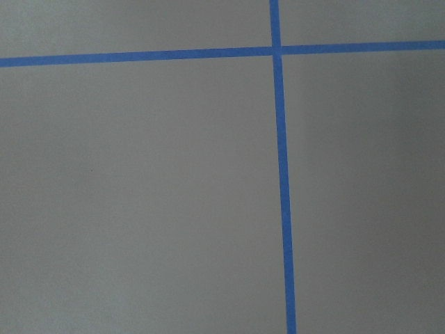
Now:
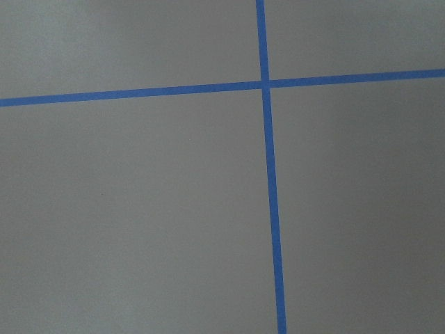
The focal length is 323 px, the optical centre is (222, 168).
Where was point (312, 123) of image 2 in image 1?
[326, 95]
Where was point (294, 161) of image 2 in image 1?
[304, 136]
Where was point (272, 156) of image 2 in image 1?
[281, 130]
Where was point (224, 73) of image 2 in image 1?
[231, 37]
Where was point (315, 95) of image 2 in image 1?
[330, 64]
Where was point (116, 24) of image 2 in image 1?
out of view
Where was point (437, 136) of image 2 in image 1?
out of view
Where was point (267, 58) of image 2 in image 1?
[279, 21]
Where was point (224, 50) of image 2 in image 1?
[232, 11]
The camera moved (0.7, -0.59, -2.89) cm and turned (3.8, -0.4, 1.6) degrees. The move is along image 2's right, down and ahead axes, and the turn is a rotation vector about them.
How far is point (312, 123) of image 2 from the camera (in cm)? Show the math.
In image 1: (326, 95)
Lens distortion: small
Without the rotation = (326, 95) rotated by (-3.8, 0.4, -1.6) degrees = (325, 114)
Parallax in x = 325 − 312 = 13 px
Pixels from centre = 325 − 222 = 103 px
Depth = (focal length × move right − pixels from centre × move ahead) ÷ parallax = (323 × 0.7 − 103 × (-2.89)) ÷ 13 = (226.1 − (-297.67)) ÷ 13 = 523.77 ÷ 13 = 40.3 cm
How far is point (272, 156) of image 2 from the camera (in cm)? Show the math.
In image 1: (281, 130)
Lens distortion: small
Without the rotation = (281, 130) rotated by (-3.8, 0.4, -1.6) degrees = (282, 150)
Parallax in x = 282 − 272 = 10 px
Pixels from centre = 282 − 222 = 60 px
Depth = (focal length × move right − pixels from centre × move ahead) ÷ parallax = (323 × 0.7 − 60 × (-2.89)) ÷ 10 = (226.1 − (-173.4)) ÷ 10 = 399.5 ÷ 10 = 40.0 cm
